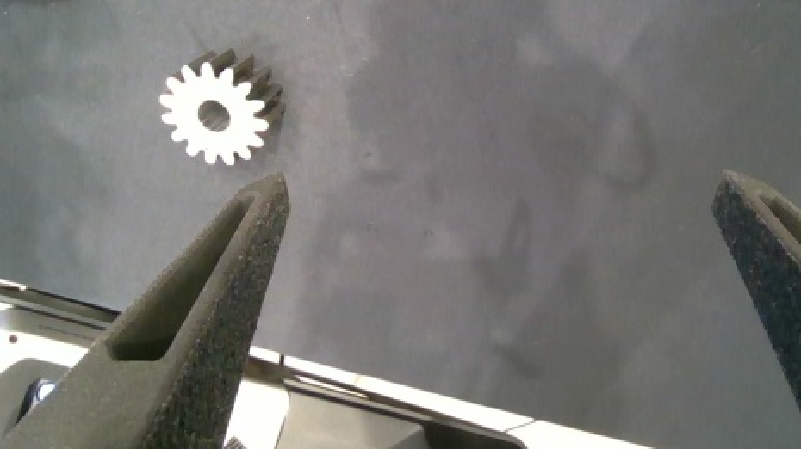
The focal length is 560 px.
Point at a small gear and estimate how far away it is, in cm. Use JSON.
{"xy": [223, 97], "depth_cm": 25.5}
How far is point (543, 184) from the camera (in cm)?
30.6
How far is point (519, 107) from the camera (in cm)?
28.6
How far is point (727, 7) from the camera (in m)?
0.26
